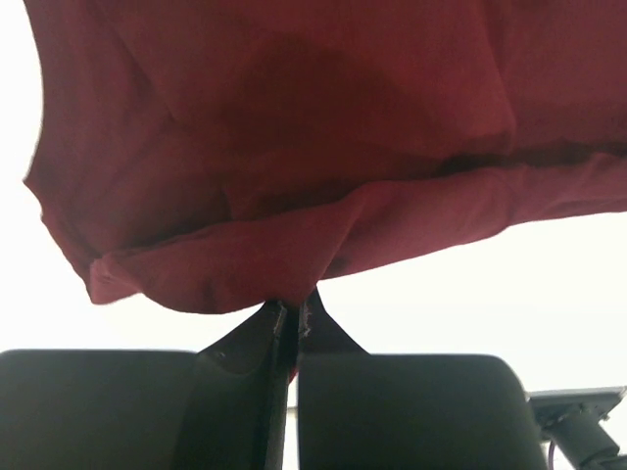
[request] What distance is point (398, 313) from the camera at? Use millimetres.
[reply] around 321 mm
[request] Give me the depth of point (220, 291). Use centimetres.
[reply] around 15.6 cm
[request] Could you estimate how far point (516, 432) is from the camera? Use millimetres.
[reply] around 30 mm
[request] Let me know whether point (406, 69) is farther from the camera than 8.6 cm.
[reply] yes
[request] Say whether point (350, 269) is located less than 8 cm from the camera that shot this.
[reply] no
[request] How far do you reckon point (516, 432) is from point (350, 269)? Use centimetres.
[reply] around 15.3 cm
